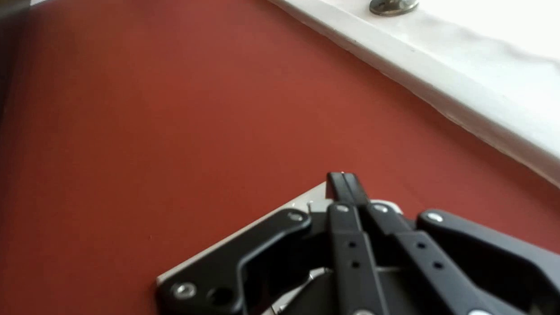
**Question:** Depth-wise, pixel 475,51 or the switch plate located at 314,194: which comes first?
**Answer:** the switch plate located at 314,194

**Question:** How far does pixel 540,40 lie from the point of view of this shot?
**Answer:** approximately 0.339m

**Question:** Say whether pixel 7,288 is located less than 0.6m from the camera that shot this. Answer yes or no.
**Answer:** yes

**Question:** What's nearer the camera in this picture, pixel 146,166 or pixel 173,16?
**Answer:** pixel 146,166

